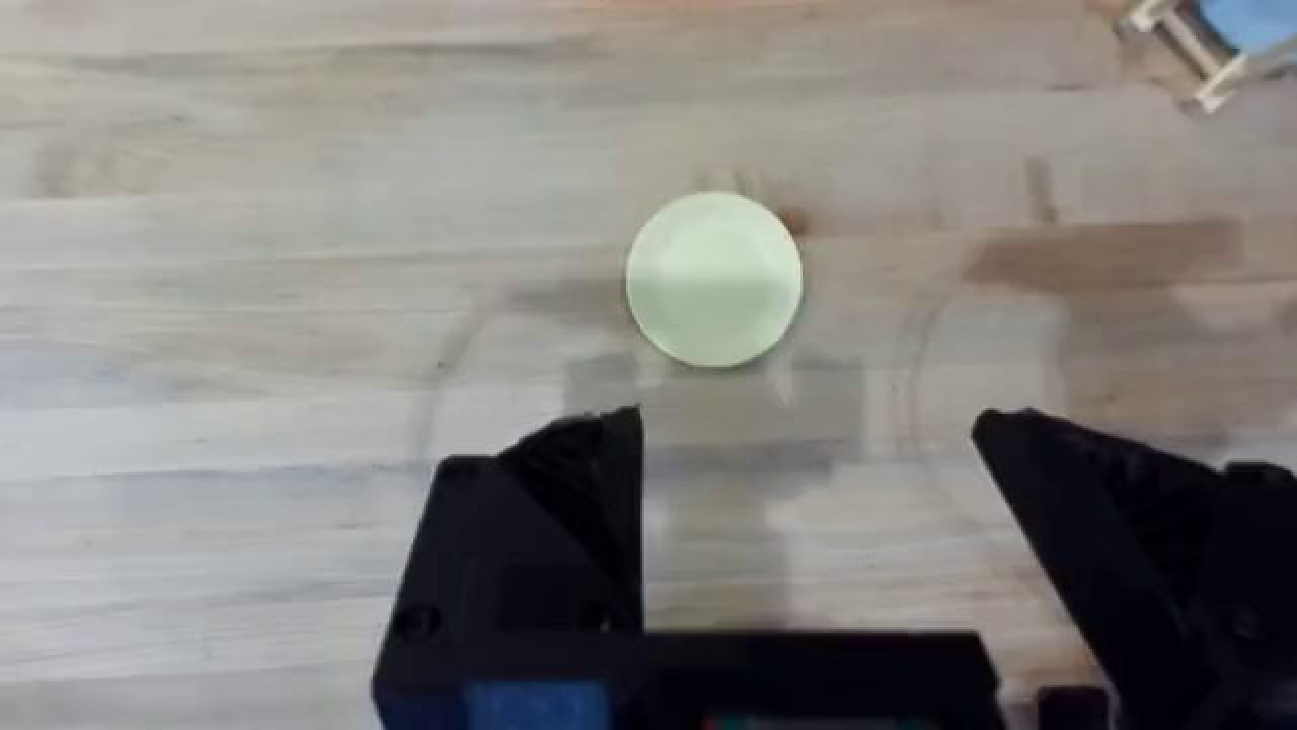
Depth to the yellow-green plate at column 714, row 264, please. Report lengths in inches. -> 19.2
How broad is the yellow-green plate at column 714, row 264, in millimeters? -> 115
